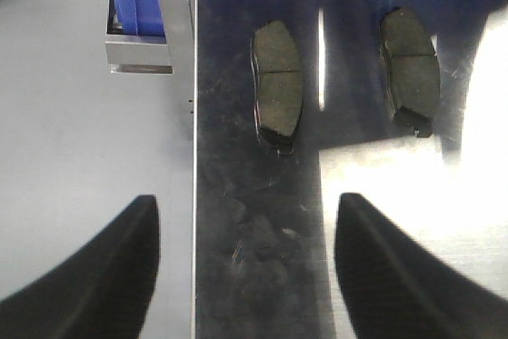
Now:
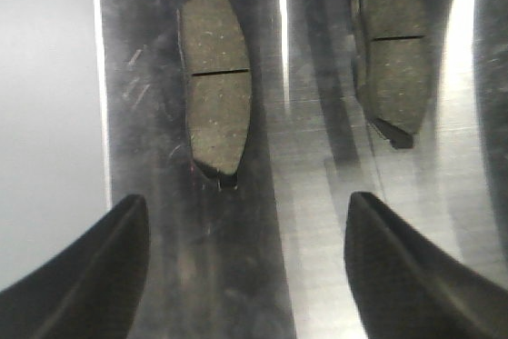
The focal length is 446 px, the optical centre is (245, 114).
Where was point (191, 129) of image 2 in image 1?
[259, 105]
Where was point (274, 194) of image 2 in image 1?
[322, 161]
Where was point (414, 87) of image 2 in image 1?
[428, 87]
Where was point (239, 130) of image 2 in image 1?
[294, 107]
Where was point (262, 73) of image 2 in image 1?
[310, 79]
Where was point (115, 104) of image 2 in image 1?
[204, 95]
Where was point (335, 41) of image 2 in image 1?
[365, 60]
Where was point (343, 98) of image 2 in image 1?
[373, 98]
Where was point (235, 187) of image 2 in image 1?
[291, 152]
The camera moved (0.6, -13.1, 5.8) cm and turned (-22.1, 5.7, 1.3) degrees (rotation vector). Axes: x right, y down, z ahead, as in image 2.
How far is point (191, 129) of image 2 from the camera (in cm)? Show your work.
Match in image 1: (259, 105)
Lens distortion: small
Without the rotation = (259, 105) rotated by (22.1, -5.7, -1.3) degrees = (211, -78)
Parallax in y = -78 - 129 = -207 px
Pixels from centre = -78 - 114 = -192 px
Depth = (focal length × move down - pixels from centre × move ahead) / parallax = (446 × (-13.1) - (-192) × 5.8) / (-207) = (-5842.6 - (-1113.6)) / (-207) = -4729 / (-207) = 22.8 cm
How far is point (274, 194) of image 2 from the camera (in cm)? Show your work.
Match in image 1: (322, 161)
Lens distortion: small
Without the rotation = (322, 161) rotated by (22.1, -5.7, -1.3) degrees = (277, -16)
Parallax in y = -16 - 194 = -210 px
Pixels from centre = -16 - 114 = -130 px
Depth = (focal length × move down - pixels from centre × move ahead) / parallax = (446 × (-13.1) - (-130) × 5.8) / (-210) = (-5842.6 - (-754)) / (-210) = -5088.6 / (-210) = 24.2 cm
